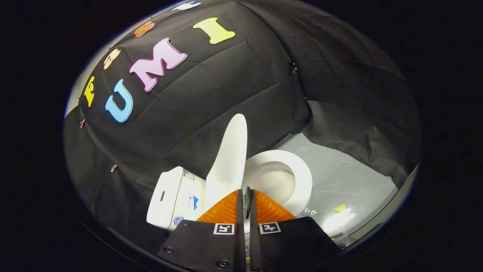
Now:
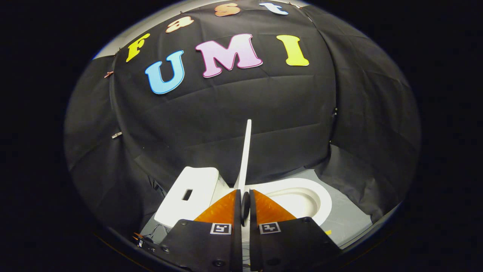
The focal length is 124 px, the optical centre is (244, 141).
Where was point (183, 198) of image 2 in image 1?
[160, 199]
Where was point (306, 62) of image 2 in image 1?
[232, 34]
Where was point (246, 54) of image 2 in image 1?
[170, 55]
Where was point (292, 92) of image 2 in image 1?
[228, 66]
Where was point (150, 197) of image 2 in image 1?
hidden
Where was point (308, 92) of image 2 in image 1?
[246, 59]
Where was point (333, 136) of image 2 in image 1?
[305, 91]
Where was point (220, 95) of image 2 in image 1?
[165, 99]
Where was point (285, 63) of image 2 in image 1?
[210, 44]
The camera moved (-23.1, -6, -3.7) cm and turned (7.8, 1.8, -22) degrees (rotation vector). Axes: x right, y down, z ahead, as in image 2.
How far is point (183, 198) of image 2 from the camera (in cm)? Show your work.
In image 1: (160, 199)
Lens distortion: too large to triangulate
Depth ≈ 37.2 cm
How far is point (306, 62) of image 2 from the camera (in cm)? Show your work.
In image 1: (232, 34)
Lens distortion: too large to triangulate
Depth ≈ 56.9 cm
